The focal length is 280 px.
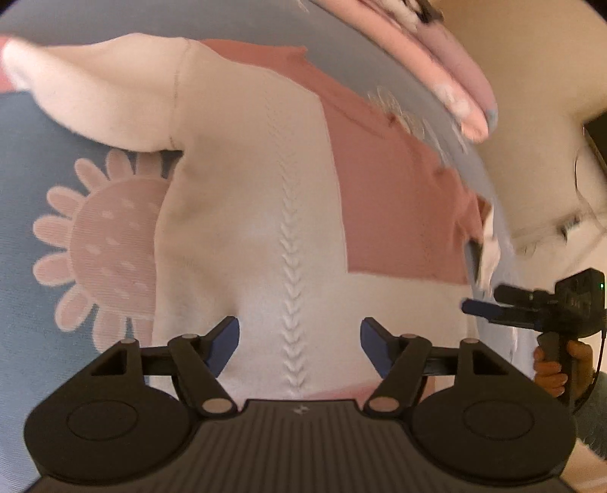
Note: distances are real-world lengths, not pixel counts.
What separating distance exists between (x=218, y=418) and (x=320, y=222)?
182 mm

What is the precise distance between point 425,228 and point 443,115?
0.642 m

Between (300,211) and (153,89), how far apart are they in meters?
0.149

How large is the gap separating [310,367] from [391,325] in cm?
9.9

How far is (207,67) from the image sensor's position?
0.640ft

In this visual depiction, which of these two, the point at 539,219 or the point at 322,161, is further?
the point at 539,219

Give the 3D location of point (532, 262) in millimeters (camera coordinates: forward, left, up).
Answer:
(1109, -1211, -40)

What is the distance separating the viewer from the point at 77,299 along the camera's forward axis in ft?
0.365

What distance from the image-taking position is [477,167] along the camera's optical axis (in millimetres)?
794

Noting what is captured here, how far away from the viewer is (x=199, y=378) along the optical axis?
71mm

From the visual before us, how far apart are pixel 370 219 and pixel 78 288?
0.243 metres

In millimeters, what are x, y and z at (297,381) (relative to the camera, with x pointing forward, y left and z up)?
(172, 1, -83)

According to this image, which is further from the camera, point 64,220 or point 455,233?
point 455,233

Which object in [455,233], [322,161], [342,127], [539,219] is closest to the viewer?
[322,161]

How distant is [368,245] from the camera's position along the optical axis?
252 mm

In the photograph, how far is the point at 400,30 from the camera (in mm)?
567

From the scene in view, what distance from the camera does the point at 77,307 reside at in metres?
0.110

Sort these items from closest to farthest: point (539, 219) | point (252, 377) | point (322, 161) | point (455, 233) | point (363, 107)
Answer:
point (252, 377) < point (322, 161) < point (363, 107) < point (455, 233) < point (539, 219)

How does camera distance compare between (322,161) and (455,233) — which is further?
(455,233)

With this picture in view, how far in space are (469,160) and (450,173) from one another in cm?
36.8

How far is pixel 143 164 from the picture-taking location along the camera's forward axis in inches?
5.98

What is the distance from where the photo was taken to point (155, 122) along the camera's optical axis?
6.14 inches

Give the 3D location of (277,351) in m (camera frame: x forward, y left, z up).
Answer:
(0.170, 0.014, -0.060)
